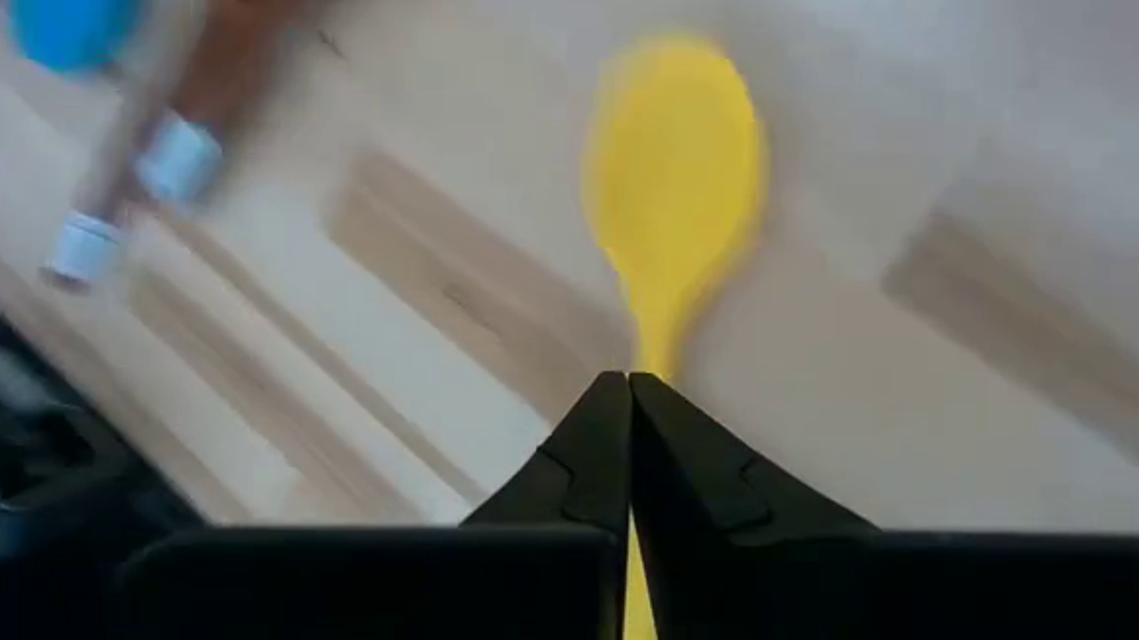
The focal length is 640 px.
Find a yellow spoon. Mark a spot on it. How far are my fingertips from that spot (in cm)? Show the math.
Where the fingertips would meet: pixel (630, 398), depth ~ 10.9 cm
Yellow spoon: pixel (674, 161), depth ~ 16.3 cm
Forward = object depth - fingertip depth = 16.3 - 10.9 = 5.4 cm
Right of the fingertips ~ 1.7 cm
Down from the fingertips ~ -5.1 cm
Straight-line distance = sqrt(forward**2 + right**2 + down**2) = sqrt(5.4**2 + 1.7**2 + (-5.1)**2) = 7.6 cm
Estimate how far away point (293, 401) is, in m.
0.242
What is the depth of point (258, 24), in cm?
20.8
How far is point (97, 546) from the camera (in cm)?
25.8
